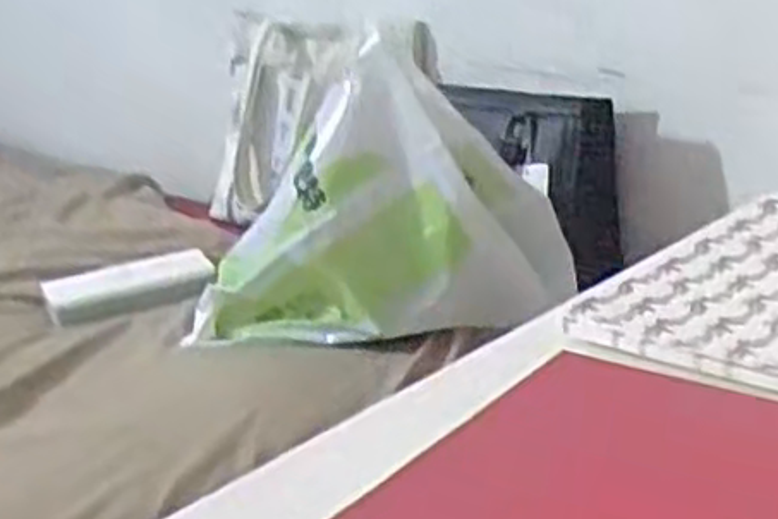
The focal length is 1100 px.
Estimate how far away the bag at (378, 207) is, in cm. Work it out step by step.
Edges: (205, 289), (577, 286)
Real size ~ 30.5 cm
Size in the image = sqrt((577 - 205)**2 + (289 - 286)**2) = 372 px
Distance = focal length * real size / size in the image = 1100 * 30.5 / 372 = 90.2 cm
